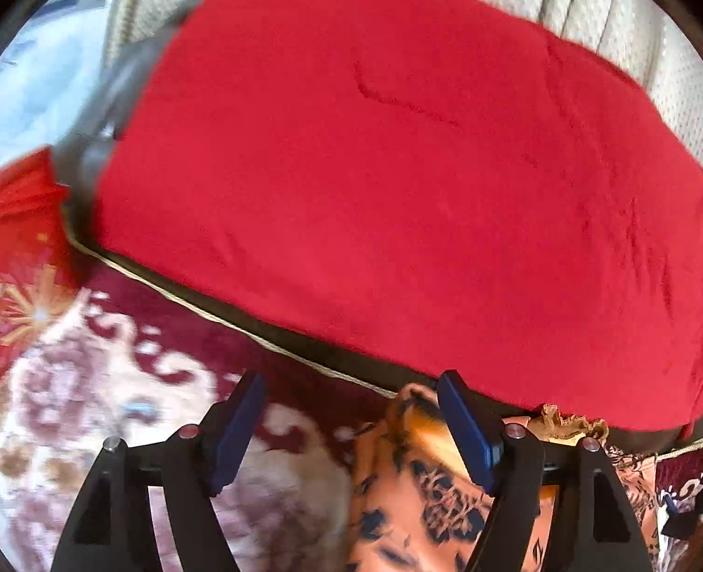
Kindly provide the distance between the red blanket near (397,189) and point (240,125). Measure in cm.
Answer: 17.5 centimeters
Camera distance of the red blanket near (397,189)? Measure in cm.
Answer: 24.2 centimeters
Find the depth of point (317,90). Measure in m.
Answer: 0.241 meters
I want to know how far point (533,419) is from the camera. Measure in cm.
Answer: 21.9 centimeters
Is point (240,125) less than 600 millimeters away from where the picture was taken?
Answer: yep
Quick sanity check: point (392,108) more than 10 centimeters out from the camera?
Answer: yep
